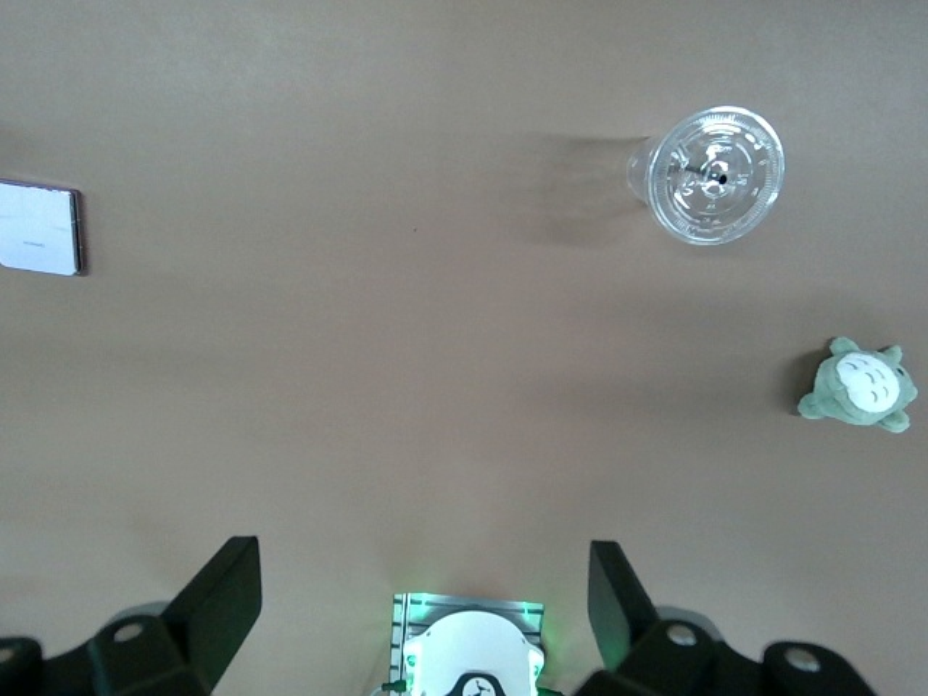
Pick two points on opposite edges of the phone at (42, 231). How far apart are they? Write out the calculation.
Real size ≈ 8.8 cm
Edges: (42, 184), (42, 273)
Size in pixels = 273 − 184 = 89 px
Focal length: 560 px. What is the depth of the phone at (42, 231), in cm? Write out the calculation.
Depth = focal length × real size / size in pixels = 560 × 8.8 / 89 = 55.4 cm
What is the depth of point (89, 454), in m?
0.662
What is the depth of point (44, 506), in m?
0.687
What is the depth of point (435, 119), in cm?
53.0
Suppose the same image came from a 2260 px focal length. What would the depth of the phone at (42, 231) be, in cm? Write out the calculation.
Depth = focal length × real size / size in pixels = 2260 × 8.8 / 89 = 223.5 cm
